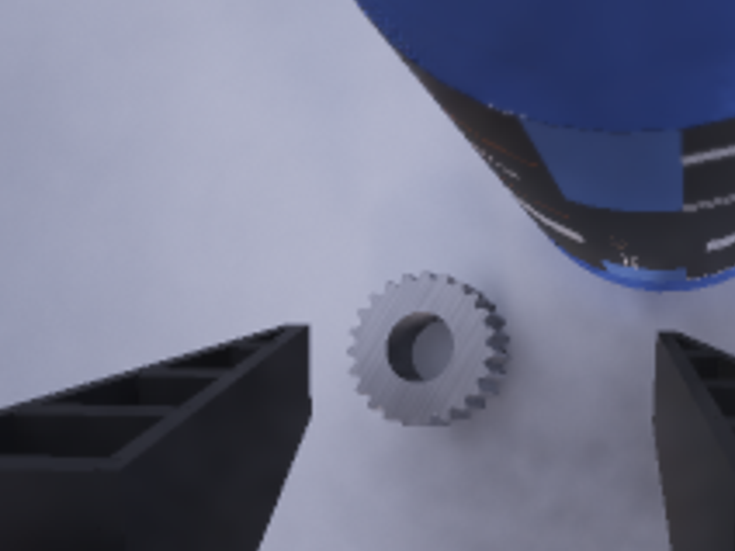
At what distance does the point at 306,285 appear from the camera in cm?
19.3

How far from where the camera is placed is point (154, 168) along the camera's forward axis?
8.24 inches

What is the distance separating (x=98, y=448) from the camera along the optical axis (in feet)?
0.366

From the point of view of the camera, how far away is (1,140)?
22.3 cm

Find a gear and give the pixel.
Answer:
(396, 351)
